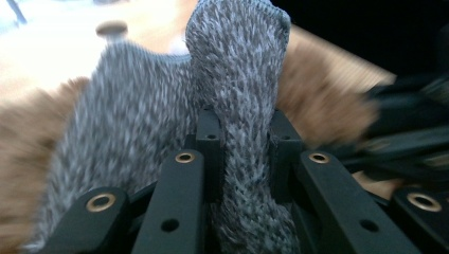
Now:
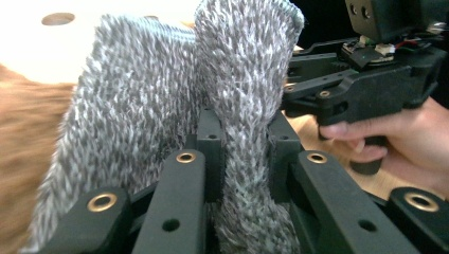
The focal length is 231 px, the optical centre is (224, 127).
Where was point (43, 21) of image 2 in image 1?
[99, 33]
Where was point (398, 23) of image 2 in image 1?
out of view
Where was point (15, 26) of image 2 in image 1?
[76, 39]
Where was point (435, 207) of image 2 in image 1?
on the gripper
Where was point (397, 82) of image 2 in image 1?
out of view
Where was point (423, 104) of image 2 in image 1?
out of view
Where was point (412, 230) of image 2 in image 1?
on the gripper
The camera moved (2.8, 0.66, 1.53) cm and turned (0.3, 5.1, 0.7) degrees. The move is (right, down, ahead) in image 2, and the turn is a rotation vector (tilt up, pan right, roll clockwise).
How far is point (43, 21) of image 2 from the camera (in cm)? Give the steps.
Match in image 1: (99, 33)
Lens distortion: small
With the camera's turn undone = (99, 33) rotated by (-0.3, -5.1, -0.7) degrees = (70, 31)
Shift in x = 70 − 43 = 27 px
Pixels from centre = 70 − 224 = -154 px
Depth = (focal length × move right − pixels from centre × move ahead) ÷ shift = (231 × 2.8 − (-154) × 1.53) ÷ 27 = (646.8 − (-235.62)) ÷ 27 = 882.42 ÷ 27 = 32.7 cm
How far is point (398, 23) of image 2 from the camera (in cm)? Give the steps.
Match in image 1: out of view, so can't triangulate
Depth ≈ 14.1 cm
